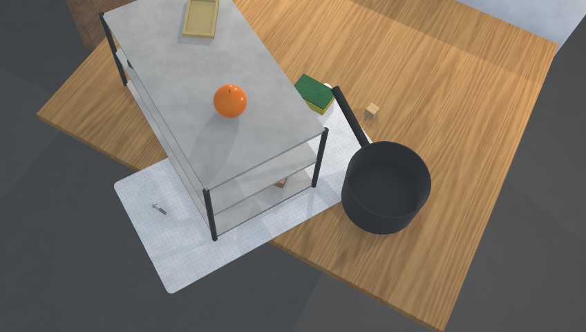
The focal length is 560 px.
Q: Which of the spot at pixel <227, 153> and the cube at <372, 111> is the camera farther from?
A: the cube at <372, 111>
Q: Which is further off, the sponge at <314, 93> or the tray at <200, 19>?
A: the sponge
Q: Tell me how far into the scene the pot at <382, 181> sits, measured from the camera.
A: 1.44 metres
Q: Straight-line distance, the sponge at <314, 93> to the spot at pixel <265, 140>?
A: 0.39 metres
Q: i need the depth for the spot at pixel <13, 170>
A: 2.21 metres
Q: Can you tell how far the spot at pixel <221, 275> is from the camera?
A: 2.07 metres
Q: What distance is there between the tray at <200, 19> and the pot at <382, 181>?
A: 0.60 metres
